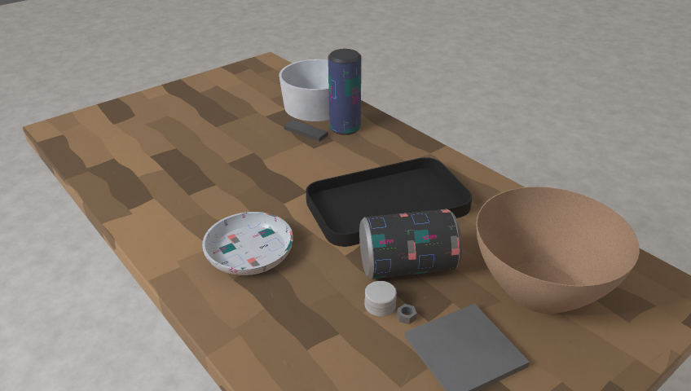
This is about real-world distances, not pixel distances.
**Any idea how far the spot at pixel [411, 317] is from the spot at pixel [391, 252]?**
Roughly 7.6 cm

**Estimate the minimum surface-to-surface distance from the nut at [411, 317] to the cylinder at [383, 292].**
Roughly 0.5 cm

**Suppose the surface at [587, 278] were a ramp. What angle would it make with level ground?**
Roughly 53 degrees

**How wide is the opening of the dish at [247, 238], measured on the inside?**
Roughly 10.7 cm

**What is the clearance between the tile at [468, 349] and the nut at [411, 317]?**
Roughly 1.3 cm

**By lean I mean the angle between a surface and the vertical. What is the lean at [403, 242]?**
Roughly 45 degrees

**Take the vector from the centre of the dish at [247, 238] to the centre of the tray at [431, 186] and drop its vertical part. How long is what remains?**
Roughly 20.8 cm

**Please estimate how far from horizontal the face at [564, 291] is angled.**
Roughly 79 degrees

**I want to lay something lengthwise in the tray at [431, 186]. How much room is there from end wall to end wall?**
Roughly 20.9 cm

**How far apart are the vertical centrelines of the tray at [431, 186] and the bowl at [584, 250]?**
Roughly 24.2 cm

